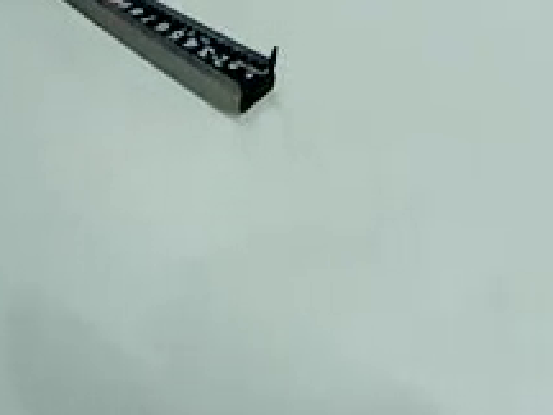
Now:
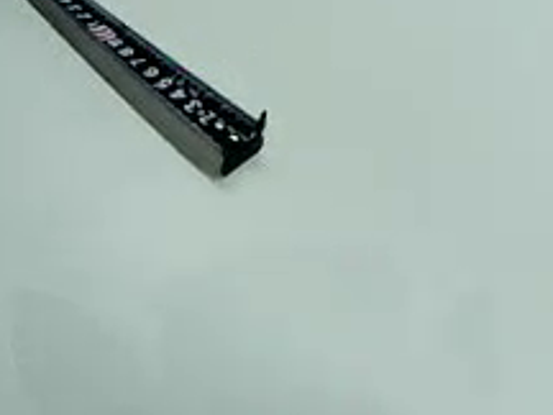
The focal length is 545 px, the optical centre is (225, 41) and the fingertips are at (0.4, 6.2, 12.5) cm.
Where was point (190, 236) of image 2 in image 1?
[207, 188]
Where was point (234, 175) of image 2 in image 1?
[252, 111]
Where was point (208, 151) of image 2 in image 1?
[225, 90]
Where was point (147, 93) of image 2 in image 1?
[160, 46]
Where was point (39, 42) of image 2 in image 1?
[47, 13]
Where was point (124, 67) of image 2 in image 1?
[135, 26]
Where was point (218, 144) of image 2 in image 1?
[235, 82]
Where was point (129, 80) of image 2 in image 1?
[141, 37]
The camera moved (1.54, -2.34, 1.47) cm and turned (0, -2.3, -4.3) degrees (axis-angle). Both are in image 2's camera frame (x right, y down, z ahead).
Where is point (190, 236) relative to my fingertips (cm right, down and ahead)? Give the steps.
Match in image 1: (207, 188)
Lens distortion: too large to triangulate
Depth by eye ≈ 20.3 cm
Right of the camera ≈ -1.4 cm
Down from the camera ≈ 7.6 cm
From the fingertips = (right, down, depth) − fingertips = (-1.4, 7.6, 20.3) − (0.4, 6.2, 12.5) = (-1.8, 1.4, 7.8) cm
Between the fingers? no
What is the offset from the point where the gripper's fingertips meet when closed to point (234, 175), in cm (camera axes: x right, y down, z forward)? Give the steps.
Match in image 1: (252, 111)
Lens distortion: small
With the camera's turn undone = (252, 111) rotated by (0, 2.3, 4.3) degrees = (269, 114)
Disparity in y = 114 − 175 = -61 px
Pixels from centre = 114 − 41 = 73 px
Depth = (focal length × move down − pixels from centre × move ahead) / disparity = (545 × (-2.34) − 73 × 1.47) / (-61) = (-1275.3 − 107.31) / (-61) = -1382.61 / (-61) = 22.7 cm
Right of the camera = (x − centre x) × depth / focal length = (234 − 225) × 22.7 / 545 = 0.4 cm
Down from the camera = (y − centre y) × depth / focal length = (175 − 41) × 22.7 / 545 = 5.6 cm
From the fingertips = (right, down, depth) − fingertips = (0.4, 5.6, 22.7) − (0.4, 6.2, 12.5) = (0.0, -0.6, 10.2) cm
Between the fingers? no
